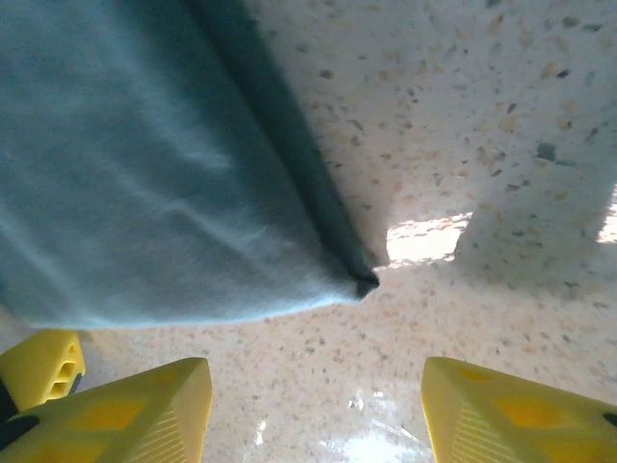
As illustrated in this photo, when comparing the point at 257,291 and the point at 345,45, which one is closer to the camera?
the point at 345,45

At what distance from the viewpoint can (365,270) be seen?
0.10 meters

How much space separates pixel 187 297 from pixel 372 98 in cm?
8.1

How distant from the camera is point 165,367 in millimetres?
84

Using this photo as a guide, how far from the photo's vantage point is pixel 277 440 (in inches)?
8.79

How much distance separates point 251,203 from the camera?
0.287 ft

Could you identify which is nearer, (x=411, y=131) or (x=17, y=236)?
(x=411, y=131)

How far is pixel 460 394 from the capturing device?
0.234ft

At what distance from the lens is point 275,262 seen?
3.75 inches

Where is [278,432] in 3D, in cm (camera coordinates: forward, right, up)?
(21.5, -1.8, -11.3)

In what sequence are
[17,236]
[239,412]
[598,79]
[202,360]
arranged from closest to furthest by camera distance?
[598,79], [202,360], [17,236], [239,412]

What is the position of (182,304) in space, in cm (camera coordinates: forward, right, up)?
(12.3, -4.1, -2.2)

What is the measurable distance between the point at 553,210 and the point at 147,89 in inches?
3.52

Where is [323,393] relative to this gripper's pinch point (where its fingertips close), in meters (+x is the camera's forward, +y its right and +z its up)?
(0.073, 0.005, -0.035)

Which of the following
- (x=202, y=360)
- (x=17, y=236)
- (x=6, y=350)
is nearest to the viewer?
(x=202, y=360)

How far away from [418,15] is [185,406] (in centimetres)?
8.8

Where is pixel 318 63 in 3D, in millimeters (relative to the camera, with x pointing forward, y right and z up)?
(82, 2, 37)

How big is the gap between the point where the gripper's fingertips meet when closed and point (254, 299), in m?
0.03

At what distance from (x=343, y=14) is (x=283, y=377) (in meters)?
0.15

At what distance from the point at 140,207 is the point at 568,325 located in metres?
0.12

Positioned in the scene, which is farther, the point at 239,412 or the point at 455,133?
the point at 239,412

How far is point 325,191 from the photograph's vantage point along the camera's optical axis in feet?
0.32

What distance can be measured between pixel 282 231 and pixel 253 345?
0.09m

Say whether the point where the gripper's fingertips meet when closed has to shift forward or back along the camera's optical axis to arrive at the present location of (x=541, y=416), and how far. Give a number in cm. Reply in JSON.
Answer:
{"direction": "back", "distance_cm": 2.4}

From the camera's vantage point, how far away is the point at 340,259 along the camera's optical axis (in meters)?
0.10

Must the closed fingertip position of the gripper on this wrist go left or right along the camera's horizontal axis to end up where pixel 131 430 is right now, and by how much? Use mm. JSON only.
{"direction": "left", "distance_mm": 30}

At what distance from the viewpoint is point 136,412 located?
0.07 metres
